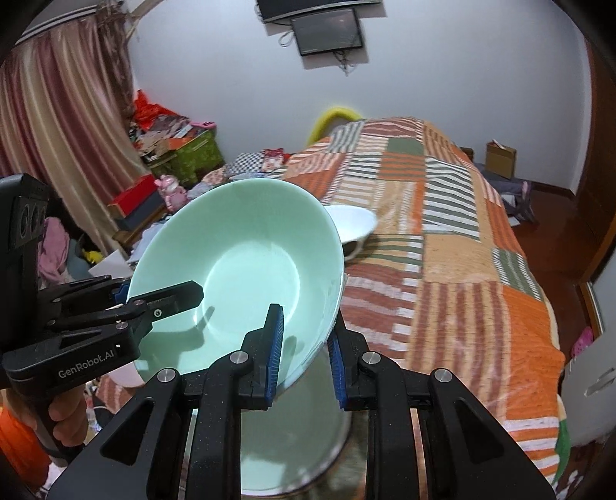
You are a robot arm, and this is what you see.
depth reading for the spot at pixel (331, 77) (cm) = 119.4
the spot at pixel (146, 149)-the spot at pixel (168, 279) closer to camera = spot at pixel (168, 279)
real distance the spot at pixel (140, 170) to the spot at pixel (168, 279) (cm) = 183.3
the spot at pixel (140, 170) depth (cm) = 143.4
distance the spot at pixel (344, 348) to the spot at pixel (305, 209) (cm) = 8.2
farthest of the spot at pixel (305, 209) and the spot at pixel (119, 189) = spot at pixel (119, 189)
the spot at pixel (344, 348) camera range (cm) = 8.3
